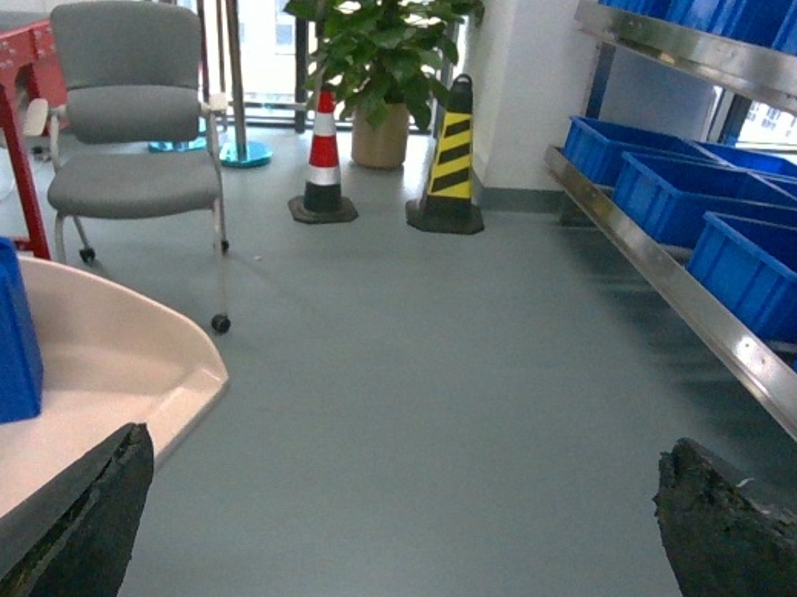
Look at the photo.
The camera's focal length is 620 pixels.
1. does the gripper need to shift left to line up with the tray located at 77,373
yes
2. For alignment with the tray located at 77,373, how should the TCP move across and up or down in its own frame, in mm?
left 158, then down 128
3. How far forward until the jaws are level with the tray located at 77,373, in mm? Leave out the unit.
192
